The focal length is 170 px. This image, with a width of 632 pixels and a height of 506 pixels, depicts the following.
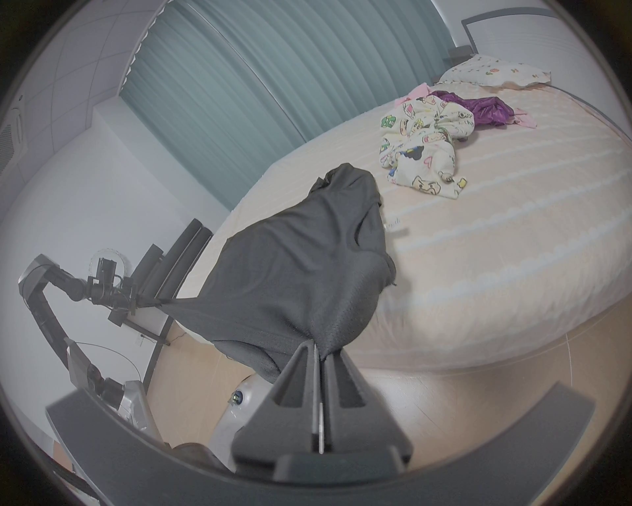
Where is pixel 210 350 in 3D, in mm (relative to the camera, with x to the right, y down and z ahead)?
(-753, 688, 1001)

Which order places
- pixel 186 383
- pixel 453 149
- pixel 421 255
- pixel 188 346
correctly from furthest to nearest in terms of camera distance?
pixel 188 346
pixel 186 383
pixel 453 149
pixel 421 255

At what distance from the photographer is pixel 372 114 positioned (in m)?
0.833

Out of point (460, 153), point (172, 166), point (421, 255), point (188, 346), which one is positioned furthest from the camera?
point (172, 166)

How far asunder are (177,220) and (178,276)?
931mm

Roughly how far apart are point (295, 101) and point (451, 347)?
1914 millimetres

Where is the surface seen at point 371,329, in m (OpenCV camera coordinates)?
(0.067, 0.092, 0.190)

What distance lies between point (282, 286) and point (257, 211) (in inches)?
20.66

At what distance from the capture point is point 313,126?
143.6 cm

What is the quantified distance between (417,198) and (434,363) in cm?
25.9

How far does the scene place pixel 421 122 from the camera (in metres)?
0.292

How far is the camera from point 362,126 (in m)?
0.726

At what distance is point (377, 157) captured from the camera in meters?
0.424

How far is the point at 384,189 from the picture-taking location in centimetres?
31.5

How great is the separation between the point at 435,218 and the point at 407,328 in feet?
0.517

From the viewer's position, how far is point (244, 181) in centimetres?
207.3

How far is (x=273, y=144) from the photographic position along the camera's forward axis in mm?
1640

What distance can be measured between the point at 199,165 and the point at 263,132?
3.611 ft

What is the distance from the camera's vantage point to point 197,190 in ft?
6.784

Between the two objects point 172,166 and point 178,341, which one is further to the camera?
point 172,166

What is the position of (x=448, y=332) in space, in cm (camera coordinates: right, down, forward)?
(14.4, 8.6, 14.6)

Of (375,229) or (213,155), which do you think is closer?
(375,229)
